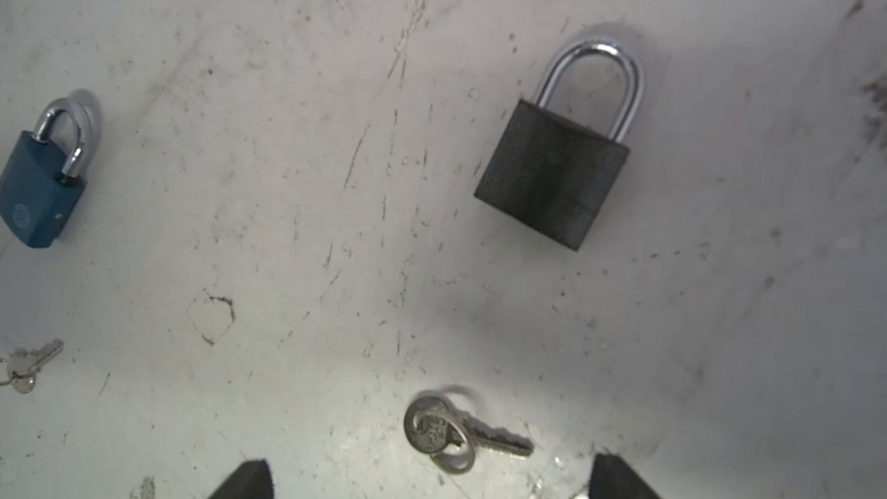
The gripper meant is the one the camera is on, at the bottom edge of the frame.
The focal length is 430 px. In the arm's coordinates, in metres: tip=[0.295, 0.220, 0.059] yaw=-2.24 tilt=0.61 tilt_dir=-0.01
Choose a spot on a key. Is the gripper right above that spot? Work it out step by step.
Key: pixel (434, 430)
Where the gripper would land: (476, 405)
Error right in the image ≈ -0.013 m
Error up in the image ≈ -0.008 m
Image right, in the arm's axes = (cos(yaw), sin(yaw)) = (cos(-2.24), sin(-2.24)) = (-0.620, -0.784)
Image up, in the arm's axes = (-sin(yaw), cos(yaw)) = (0.784, -0.620)
Move = error right · image right + error up · image up = -0.013 · (-0.620, -0.784) + (-0.008) · (0.784, -0.620) = (0.002, 0.015) m
Target = tip + move = (0.295, 0.220) + (0.002, 0.015) = (0.297, 0.235) m
Length of the move = √(0.002² + 0.015²) = 0.015 m
Lined up (within 0.02 m)? 0.015 < 0.02, so yes
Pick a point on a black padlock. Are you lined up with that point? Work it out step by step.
Black padlock: pixel (551, 178)
Where the gripper would land: (476, 405)
Error right in the image ≈ 0.024 m
Error up in the image ≈ 0.063 m
Image right, in the arm's axes = (cos(yaw), sin(yaw)) = (cos(-2.24), sin(-2.24)) = (-0.620, -0.784)
Image up, in the arm's axes = (-sin(yaw), cos(yaw)) = (0.784, -0.620)
Move = error right · image right + error up · image up = 0.024 · (-0.620, -0.784) + 0.063 · (0.784, -0.620) = (0.035, -0.058) m
Target = tip + move = (0.295, 0.220) + (0.035, -0.058) = (0.330, 0.162) m
Length of the move = √(0.035² + (-0.058)²) = 0.068 m
Lined up (within 0.02 m)? 0.068 ≥ 0.02, so no
